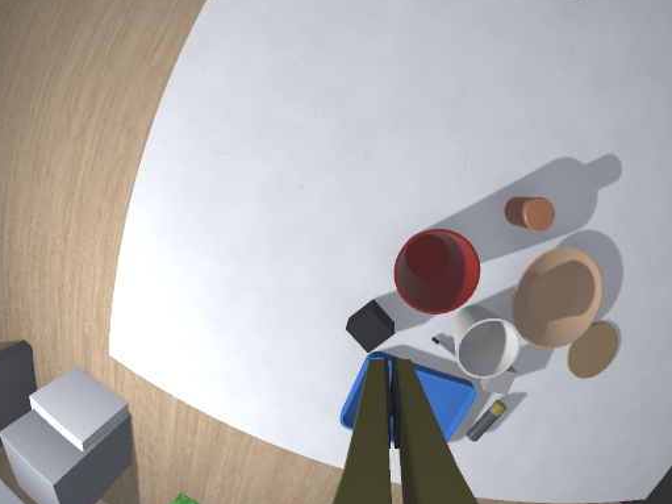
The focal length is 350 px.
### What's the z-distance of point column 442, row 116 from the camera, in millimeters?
It's roughly 385 millimeters from the lens.

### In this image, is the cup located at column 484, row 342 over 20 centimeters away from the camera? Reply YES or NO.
YES

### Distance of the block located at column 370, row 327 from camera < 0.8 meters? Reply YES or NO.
YES

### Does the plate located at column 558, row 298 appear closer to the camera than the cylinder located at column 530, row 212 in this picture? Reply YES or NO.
NO

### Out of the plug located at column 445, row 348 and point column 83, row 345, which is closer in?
It's the plug located at column 445, row 348.

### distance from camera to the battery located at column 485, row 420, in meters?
Estimated at 0.427 meters.

